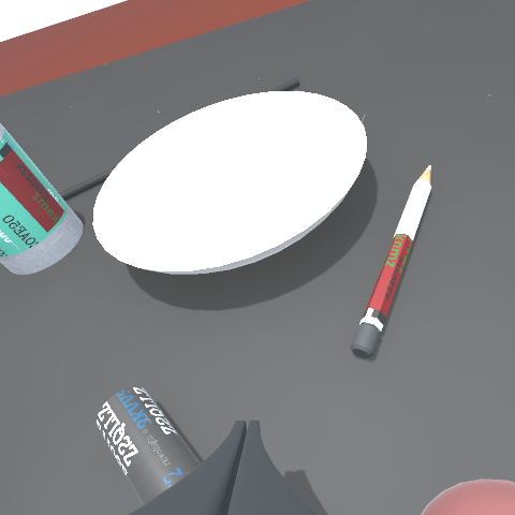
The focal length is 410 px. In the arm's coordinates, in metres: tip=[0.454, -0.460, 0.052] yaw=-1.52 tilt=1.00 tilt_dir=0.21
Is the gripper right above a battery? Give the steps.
Battery: pixel (144, 442)
Spot straight below the gripper: (280, 482)
Offset right in the picture ≈ -0.037 m
Offset up in the picture ≈ 0.008 m
Picture right, in the arm's axes = (cos(yaw), sin(yaw)) = (cos(-1.52), sin(-1.52)) = (0.051, -0.999)
Picture up, in the arm's axes = (-sin(yaw), cos(yaw)) = (0.999, 0.051)
Move = offset right × picture right + offset up × picture up = -0.037 × (0.051, -0.999) + 0.008 × (0.999, 0.051) = (0.006, 0.037) m
New position = tip + move = (0.454, -0.460) + (0.006, 0.037) = (0.460, -0.423) m
Length of the move = √(0.006² + 0.037²) = 0.037 m
Lined up (within 0.02 m)? 0.037 ≥ 0.02, so no
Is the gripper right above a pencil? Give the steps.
Pencil: pixel (391, 270)
Spot straight below the gripper: (280, 482)
Offset right in the picture ≈ 0.044 m
Offset up in the picture ≈ 0.067 m
Picture right, in the arm's axes = (cos(yaw), sin(yaw)) = (cos(-1.52), sin(-1.52)) = (0.051, -0.999)
Picture up, in the arm's axes = (-sin(yaw), cos(yaw)) = (0.999, 0.051)
Move = offset right × picture right + offset up × picture up = 0.044 × (0.051, -0.999) + 0.067 × (0.999, 0.051) = (0.069, -0.041) m
New position = tip + move = (0.454, -0.460) + (0.069, -0.041) = (0.523, -0.501) m
Length of the move = √(0.069² + (-0.041)²) = 0.080 m
Lined up (within 0.02 m)? 0.080 ≥ 0.02, so no
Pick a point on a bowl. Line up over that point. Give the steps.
Bowl: pixel (231, 182)
Spot straight below the gripper: (280, 482)
Offset right in the picture ≈ -0.027 m
Offset up in the picture ≈ 0.149 m
Picture right, in the arm's axes = (cos(yaw), sin(yaw)) = (cos(-1.52), sin(-1.52)) = (0.051, -0.999)
Picture up, in the arm's axes = (-sin(yaw), cos(yaw)) = (0.999, 0.051)
Move = offset right × picture right + offset up × picture up = -0.027 × (0.051, -0.999) + 0.149 × (0.999, 0.051) = (0.147, 0.035) m
New position = tip + move = (0.454, -0.460) + (0.147, 0.035) = (0.601, -0.425) m
Length of the move = √(0.147² + 0.035²) = 0.151 m
Already lined up (within 0.02 m)? 0.151 ≥ 0.02, so no
